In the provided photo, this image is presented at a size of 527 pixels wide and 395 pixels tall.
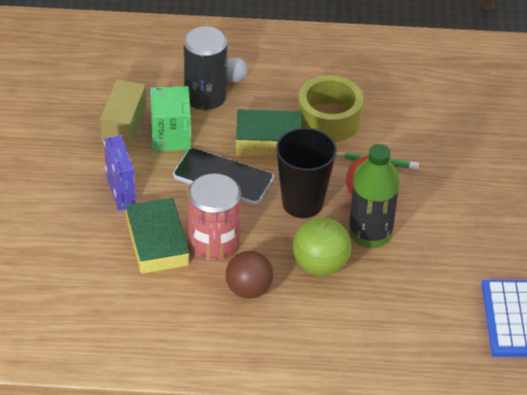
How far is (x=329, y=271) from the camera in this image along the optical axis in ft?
7.294

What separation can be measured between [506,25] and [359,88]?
5.264 ft

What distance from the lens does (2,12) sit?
2.630 m

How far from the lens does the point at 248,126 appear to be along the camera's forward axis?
240.4 cm

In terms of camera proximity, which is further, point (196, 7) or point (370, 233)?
point (196, 7)

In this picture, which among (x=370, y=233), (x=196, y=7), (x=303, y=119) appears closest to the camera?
(x=370, y=233)

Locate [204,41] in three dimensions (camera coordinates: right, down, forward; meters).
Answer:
(-0.089, -0.236, 2.409)

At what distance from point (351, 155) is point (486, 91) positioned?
0.273m

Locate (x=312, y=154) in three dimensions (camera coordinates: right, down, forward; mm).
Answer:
(71, -63, 2323)

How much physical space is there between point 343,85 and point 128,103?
335 millimetres

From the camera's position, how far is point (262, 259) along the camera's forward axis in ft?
7.184

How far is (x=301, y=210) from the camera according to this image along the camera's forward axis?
91.10 inches

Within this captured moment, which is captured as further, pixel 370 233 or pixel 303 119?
pixel 303 119

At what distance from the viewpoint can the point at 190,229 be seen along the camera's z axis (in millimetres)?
2243

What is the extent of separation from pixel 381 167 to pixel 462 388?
32.2cm

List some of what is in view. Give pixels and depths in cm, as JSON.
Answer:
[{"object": "sponge", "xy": [157, 235], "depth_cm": 225.5}]

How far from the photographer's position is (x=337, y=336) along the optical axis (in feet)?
7.149

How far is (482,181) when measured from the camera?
7.849ft
